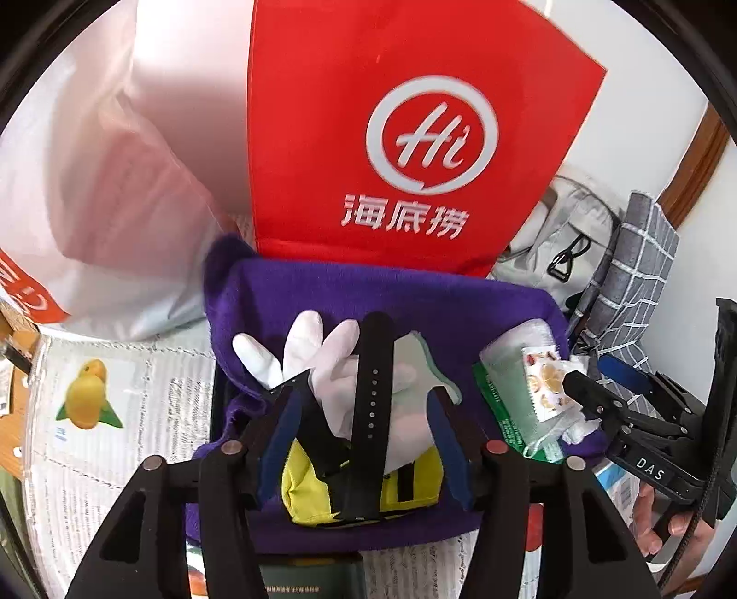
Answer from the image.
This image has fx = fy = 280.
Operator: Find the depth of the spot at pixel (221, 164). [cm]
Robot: Approximately 23.4 cm
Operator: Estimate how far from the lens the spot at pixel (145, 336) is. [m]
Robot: Approximately 0.177 m
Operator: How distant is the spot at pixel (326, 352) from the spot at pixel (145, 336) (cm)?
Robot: Approximately 15.2 cm
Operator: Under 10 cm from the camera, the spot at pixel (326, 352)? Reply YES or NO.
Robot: NO
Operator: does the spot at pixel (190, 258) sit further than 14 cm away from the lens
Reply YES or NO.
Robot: YES
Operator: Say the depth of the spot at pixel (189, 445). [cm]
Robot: Approximately 16.3 cm
